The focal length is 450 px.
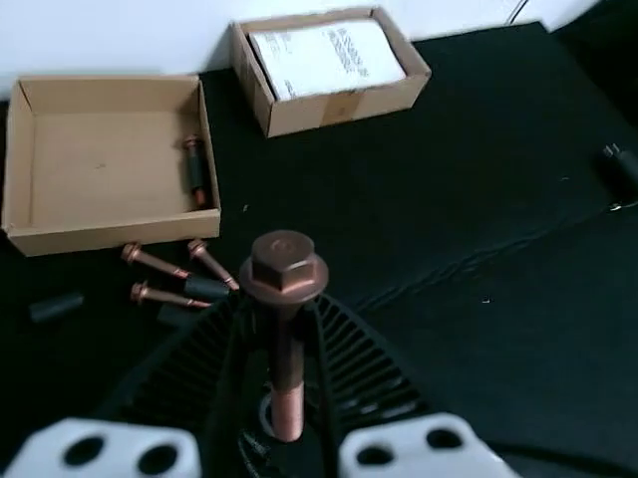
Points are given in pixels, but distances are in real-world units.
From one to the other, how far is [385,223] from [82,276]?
0.264 meters

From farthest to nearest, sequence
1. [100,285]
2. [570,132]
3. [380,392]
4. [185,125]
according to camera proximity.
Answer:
[570,132] → [185,125] → [100,285] → [380,392]

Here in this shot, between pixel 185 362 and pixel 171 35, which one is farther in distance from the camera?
pixel 171 35

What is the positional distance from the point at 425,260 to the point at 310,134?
174 mm

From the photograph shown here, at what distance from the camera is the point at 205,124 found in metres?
0.396

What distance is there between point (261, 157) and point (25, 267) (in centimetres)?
21.8

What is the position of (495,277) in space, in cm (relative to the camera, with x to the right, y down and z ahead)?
(16.9, 3.7, 43.1)

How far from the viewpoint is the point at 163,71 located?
457 mm

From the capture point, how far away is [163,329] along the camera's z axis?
0.341m

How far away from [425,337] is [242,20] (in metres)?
0.351

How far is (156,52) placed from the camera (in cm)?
43.6

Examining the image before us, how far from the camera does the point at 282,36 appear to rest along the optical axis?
46.8cm

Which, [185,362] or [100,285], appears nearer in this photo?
[185,362]

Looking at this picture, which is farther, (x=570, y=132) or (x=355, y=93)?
(x=570, y=132)

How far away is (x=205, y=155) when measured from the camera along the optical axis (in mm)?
402

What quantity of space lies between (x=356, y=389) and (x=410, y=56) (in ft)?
1.547

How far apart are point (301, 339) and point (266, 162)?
335 mm

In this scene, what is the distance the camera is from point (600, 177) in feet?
1.723

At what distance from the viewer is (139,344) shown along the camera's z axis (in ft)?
1.094

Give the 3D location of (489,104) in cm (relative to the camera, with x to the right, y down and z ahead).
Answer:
(20.7, -16.3, 54.7)

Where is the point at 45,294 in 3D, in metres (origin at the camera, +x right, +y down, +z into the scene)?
(-0.204, 0.041, 0.337)

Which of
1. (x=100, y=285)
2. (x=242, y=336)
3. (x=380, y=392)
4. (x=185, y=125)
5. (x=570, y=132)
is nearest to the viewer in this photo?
(x=380, y=392)

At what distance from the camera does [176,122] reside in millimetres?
423
